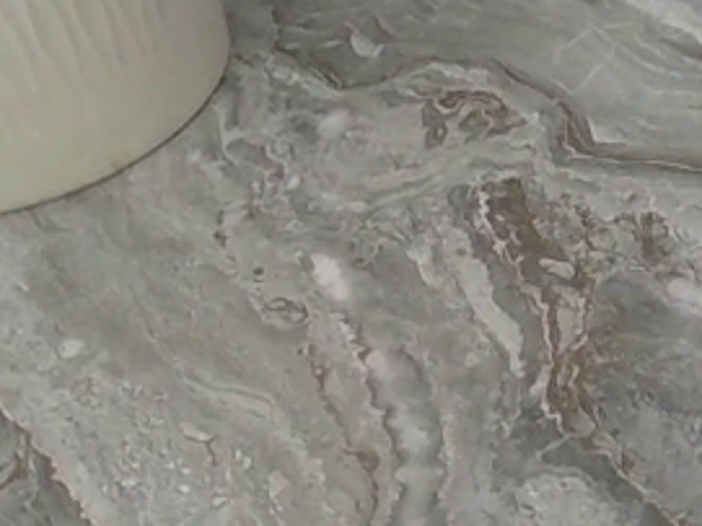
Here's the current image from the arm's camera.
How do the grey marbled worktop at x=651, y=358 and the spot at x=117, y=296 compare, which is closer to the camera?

The grey marbled worktop at x=651, y=358

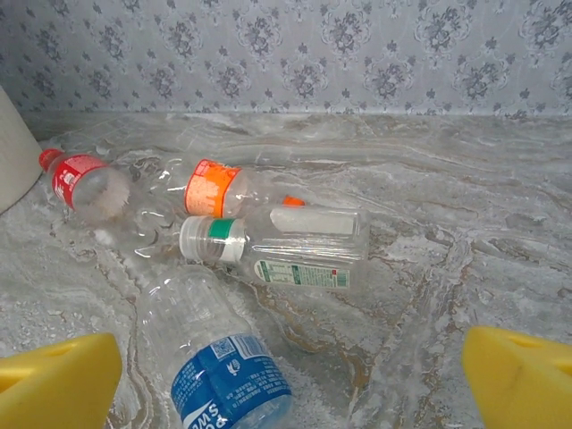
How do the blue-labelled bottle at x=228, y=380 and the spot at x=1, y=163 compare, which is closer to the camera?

The blue-labelled bottle at x=228, y=380

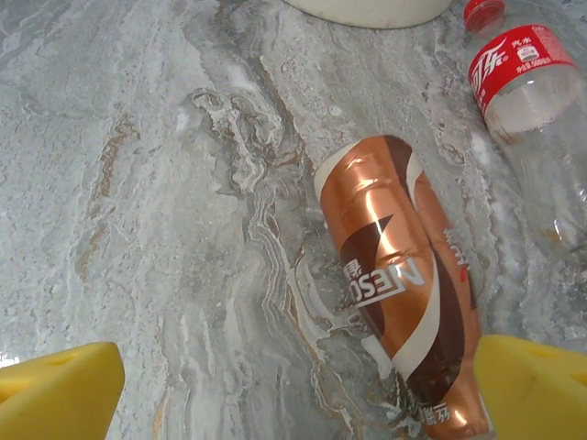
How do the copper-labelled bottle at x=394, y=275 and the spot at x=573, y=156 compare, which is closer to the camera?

The copper-labelled bottle at x=394, y=275

